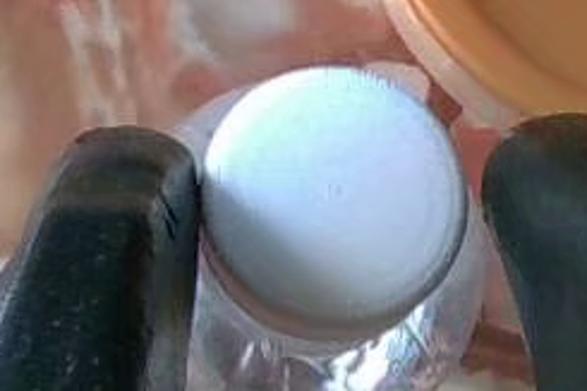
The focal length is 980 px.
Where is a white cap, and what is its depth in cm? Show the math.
Position in the image: (331, 173)
Edge pixels: (335, 68), (335, 339)
Apparent span = 339 - 68 = 271 px
Real span: about 2.8 cm
Distance from the camera = focal length * real span / apparent span = 980 * 2.8 / 271 = 10.1 cm
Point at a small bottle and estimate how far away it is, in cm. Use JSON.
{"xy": [343, 229], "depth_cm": 9.7}
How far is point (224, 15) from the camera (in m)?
0.256
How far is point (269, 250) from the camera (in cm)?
9.6
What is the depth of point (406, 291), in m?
0.095
